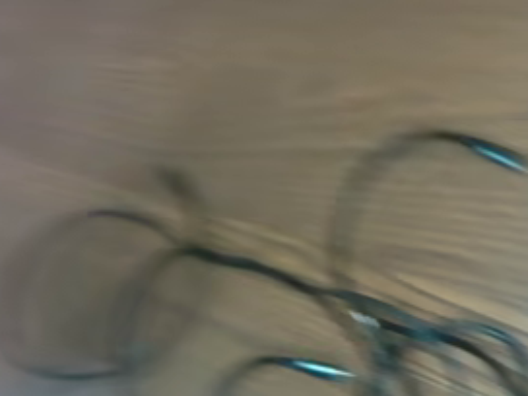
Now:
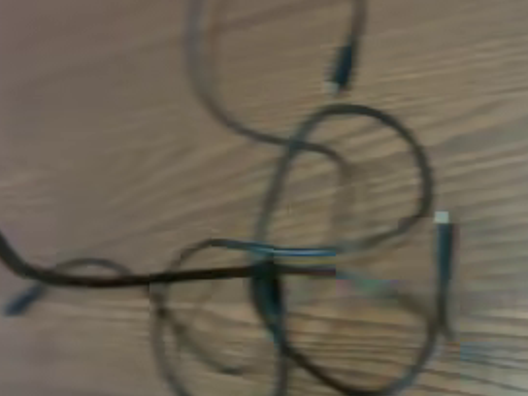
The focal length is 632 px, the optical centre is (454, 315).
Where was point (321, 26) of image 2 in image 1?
out of view
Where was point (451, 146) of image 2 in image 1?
out of view
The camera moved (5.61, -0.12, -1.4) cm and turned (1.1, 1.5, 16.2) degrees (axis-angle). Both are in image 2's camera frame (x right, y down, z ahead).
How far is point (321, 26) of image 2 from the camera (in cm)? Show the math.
Same point in image 1: out of view, so can't triangulate
Depth ≈ 42.2 cm
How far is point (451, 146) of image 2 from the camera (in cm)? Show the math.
Same point in image 1: out of view, so can't triangulate
Depth ≈ 36.9 cm
